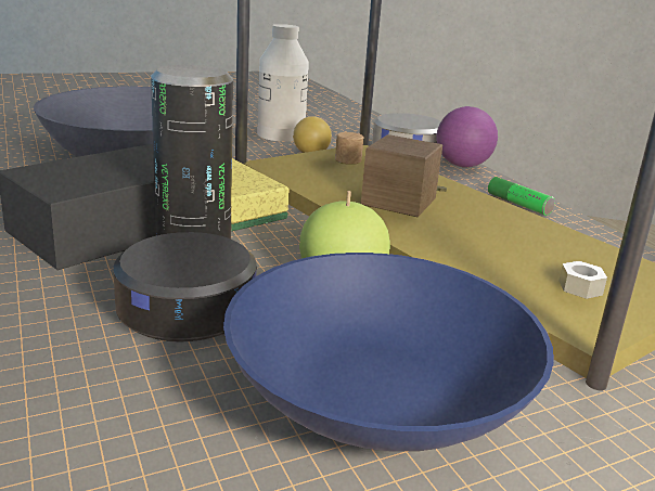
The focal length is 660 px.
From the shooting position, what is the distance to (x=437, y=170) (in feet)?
1.865

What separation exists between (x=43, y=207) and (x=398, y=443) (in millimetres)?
294

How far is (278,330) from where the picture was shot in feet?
1.216

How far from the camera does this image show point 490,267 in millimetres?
467

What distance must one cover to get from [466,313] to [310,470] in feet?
0.455

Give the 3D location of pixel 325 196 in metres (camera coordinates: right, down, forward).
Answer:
(-0.001, -0.043, 0.574)

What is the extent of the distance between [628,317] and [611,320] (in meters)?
0.075

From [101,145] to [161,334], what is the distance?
0.269 meters

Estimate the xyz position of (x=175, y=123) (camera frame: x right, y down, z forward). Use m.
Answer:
(-0.097, -0.078, 0.422)

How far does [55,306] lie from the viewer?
41.1cm

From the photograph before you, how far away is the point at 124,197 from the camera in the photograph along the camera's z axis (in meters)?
0.470

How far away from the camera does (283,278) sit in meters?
0.386

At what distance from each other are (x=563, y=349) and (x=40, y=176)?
1.223 feet

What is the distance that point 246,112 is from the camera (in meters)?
0.624

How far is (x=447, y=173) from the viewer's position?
705 millimetres

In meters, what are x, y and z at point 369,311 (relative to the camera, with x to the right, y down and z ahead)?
(0.025, 0.040, 0.402)

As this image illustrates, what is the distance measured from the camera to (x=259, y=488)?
0.288 meters

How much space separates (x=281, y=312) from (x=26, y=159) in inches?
16.01
